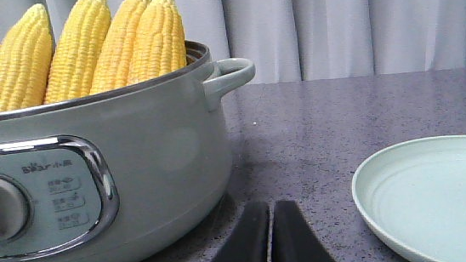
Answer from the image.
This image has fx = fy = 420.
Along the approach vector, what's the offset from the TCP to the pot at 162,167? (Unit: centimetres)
about 15.4 cm
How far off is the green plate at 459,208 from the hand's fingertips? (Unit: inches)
about 10.0 in
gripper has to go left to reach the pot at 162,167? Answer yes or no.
yes
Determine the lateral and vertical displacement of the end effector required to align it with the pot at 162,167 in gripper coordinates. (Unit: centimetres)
left 7.1 cm, down 5.5 cm
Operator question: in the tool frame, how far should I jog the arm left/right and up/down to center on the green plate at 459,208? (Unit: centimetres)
right 14.7 cm, down 10.4 cm
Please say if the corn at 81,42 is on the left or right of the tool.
left
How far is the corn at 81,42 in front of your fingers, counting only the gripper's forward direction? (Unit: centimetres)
about 30.1 cm
